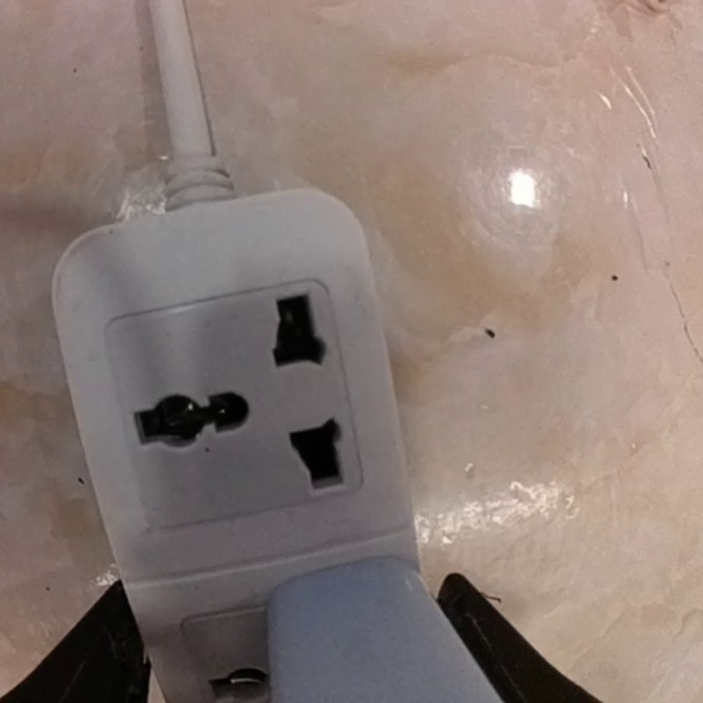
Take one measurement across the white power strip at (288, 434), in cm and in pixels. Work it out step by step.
True size ≈ 4.4 cm
Opposite edges: (92, 478), (395, 411)
Size in pixels = √((395 - 92)² + (478 - 411)²) = 310 px
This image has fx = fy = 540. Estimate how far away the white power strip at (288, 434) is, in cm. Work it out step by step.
Distance from the camera = focal length × true size / size in pixels = 540 × 4.4 / 310 = 7.7 cm
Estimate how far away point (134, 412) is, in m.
0.072
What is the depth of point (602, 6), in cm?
11.4
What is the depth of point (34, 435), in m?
0.106
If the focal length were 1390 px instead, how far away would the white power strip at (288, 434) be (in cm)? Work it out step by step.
Distance from the camera = focal length × true size / size in pixels = 1390 × 4.4 / 310 = 19.7 cm
